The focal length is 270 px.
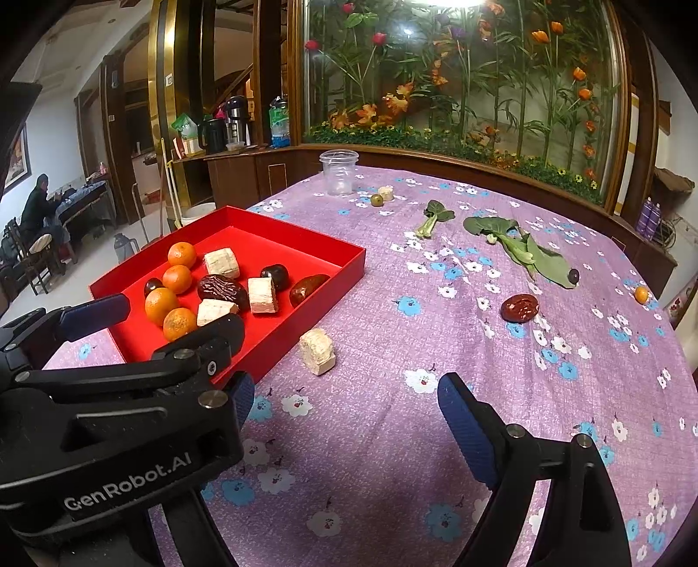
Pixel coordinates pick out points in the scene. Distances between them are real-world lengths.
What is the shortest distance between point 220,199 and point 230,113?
630 millimetres

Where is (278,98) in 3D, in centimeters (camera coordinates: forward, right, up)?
(115.8, -37.3, 113.8)

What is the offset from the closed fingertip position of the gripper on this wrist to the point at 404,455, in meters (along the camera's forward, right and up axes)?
(0.014, 0.036, -0.059)

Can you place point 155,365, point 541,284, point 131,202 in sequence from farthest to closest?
point 131,202, point 541,284, point 155,365

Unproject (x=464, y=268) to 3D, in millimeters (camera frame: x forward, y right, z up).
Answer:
(302, 146, 39)

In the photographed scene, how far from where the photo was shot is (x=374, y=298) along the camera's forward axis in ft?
0.862

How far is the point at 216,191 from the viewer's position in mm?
1518

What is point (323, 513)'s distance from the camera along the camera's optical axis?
11.4cm

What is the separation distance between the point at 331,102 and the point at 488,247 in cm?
134.1

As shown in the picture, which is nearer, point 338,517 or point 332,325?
point 338,517

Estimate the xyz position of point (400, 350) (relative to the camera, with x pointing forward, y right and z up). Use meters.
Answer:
(0.210, 0.045, -0.040)

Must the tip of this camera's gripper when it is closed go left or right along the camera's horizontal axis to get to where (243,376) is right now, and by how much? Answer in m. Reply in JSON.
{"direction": "left", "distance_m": 0.042}

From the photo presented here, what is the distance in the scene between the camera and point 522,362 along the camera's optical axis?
0.637 feet

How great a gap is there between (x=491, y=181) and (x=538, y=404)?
125.0 cm

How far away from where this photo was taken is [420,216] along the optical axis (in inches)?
16.89

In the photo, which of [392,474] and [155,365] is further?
[392,474]

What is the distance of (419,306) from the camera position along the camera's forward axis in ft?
0.832

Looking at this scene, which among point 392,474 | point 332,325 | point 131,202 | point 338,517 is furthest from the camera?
point 131,202

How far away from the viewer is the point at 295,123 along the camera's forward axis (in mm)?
1247

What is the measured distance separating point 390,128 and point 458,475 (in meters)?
1.443

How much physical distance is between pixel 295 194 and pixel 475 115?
1.123 meters

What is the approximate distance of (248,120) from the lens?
1441mm

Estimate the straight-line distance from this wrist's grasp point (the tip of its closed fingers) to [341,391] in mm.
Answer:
60

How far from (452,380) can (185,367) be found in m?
0.097

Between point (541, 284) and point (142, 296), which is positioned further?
point (541, 284)

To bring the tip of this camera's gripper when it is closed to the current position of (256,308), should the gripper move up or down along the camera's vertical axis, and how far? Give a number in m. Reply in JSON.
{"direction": "up", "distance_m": 0.030}

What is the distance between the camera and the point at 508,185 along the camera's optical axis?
103.2cm
